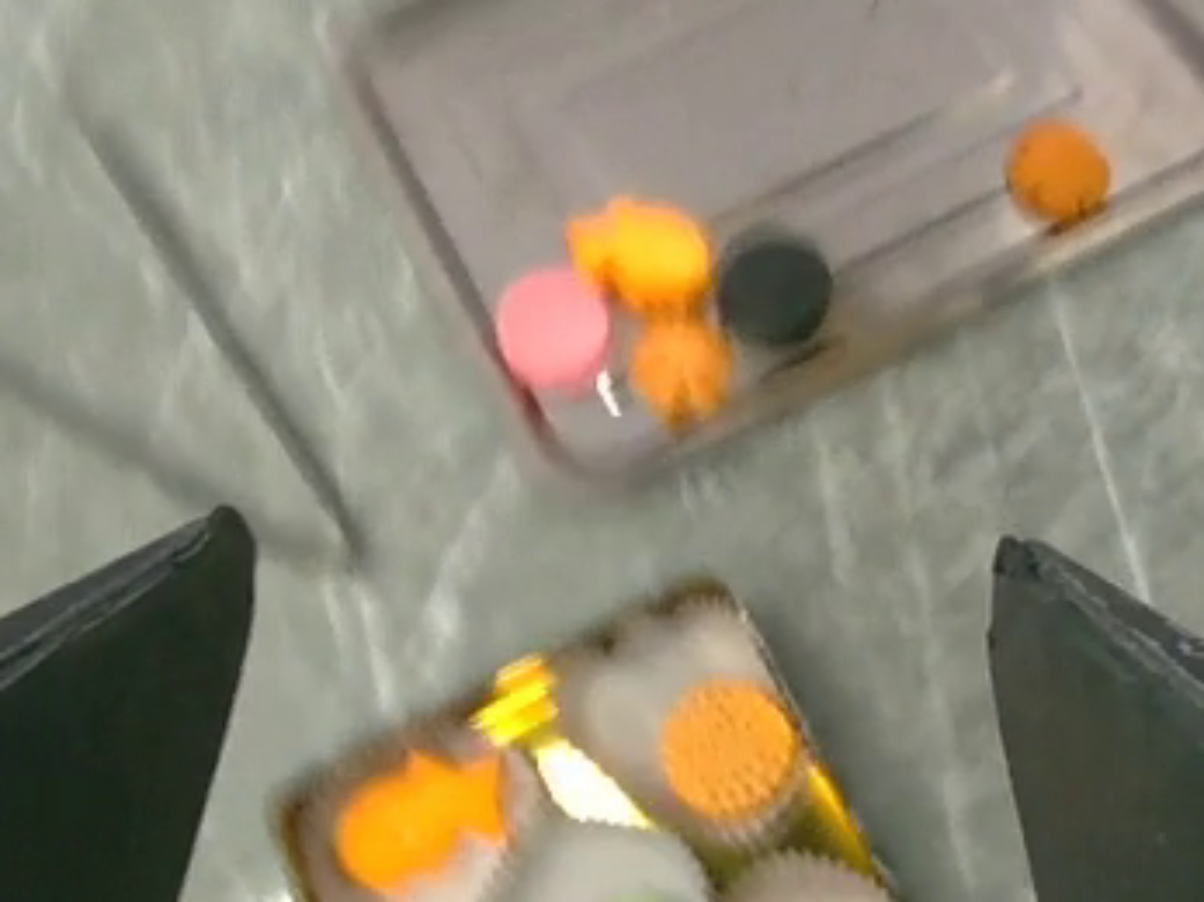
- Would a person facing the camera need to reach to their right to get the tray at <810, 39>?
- no
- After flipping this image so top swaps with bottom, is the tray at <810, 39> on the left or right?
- right
